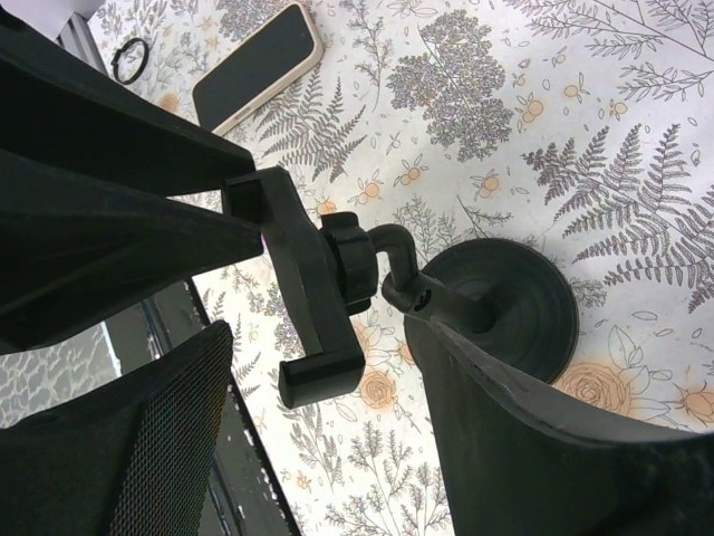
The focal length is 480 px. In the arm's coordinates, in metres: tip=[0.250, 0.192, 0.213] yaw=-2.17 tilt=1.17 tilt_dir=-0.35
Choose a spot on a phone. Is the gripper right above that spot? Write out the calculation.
Phone: at (277, 55)
Spot straight below the gripper: (326, 332)
Gap right in the image ≈ -0.168 m
Gap up in the image ≈ 0.290 m
Image right, in the arm's axes = (cos(yaw), sin(yaw)) = (cos(-2.17), sin(-2.17)) = (-0.564, -0.826)
Image up, in the arm's axes = (-sin(yaw), cos(yaw)) = (0.826, -0.564)
Move = gap right × image right + gap up × image up = -0.168 × (-0.564, -0.826) + 0.290 × (0.826, -0.564) = (0.334, -0.025) m
New position = tip + move = (0.250, 0.192) + (0.334, -0.025) = (0.584, 0.167) m
Distance to move = √(0.334² + (-0.025)²) = 0.335 m
Lined up (within 0.02 m)? 0.335 ≥ 0.02, so no
